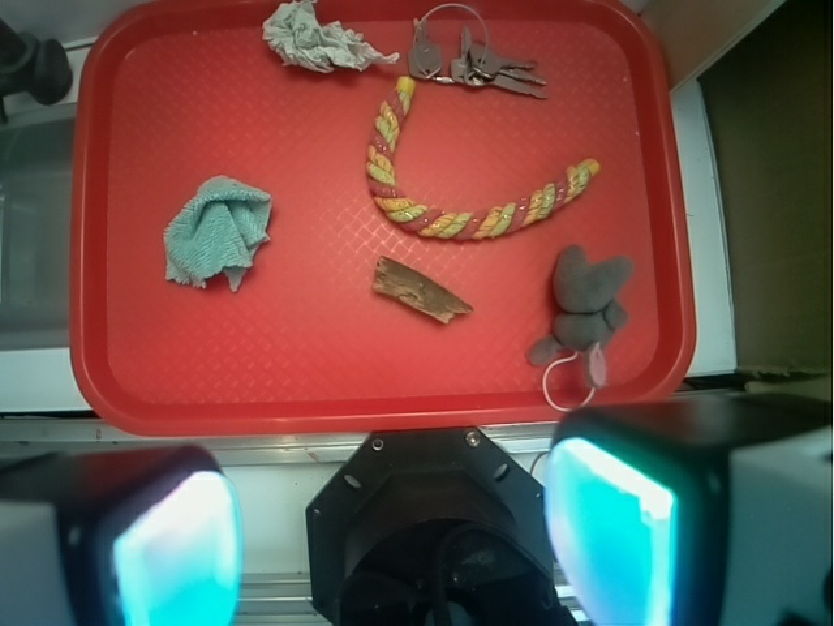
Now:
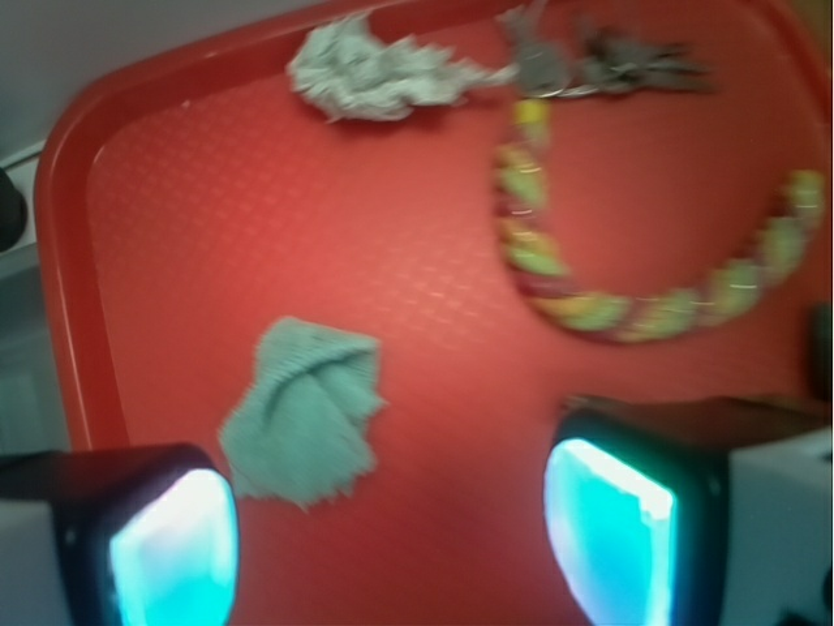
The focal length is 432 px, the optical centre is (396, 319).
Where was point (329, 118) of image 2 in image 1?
[283, 62]
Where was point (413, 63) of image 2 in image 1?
[339, 37]
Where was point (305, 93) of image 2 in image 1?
[269, 42]
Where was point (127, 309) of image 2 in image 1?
[125, 154]
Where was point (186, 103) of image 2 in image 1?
[195, 33]
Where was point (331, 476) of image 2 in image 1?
[223, 266]
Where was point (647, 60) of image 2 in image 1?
[499, 68]
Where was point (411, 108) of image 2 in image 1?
[332, 67]
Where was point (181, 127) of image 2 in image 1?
[188, 47]
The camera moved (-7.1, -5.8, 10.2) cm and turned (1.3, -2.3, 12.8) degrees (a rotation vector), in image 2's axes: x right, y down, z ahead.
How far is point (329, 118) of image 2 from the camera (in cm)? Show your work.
Match in image 1: (283, 62)
Lens distortion: too large to triangulate
Depth by eye ~ 18.8 cm
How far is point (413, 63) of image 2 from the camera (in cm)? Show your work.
Match in image 1: (339, 37)
Lens distortion: too large to triangulate
Depth by eye ~ 16.6 cm
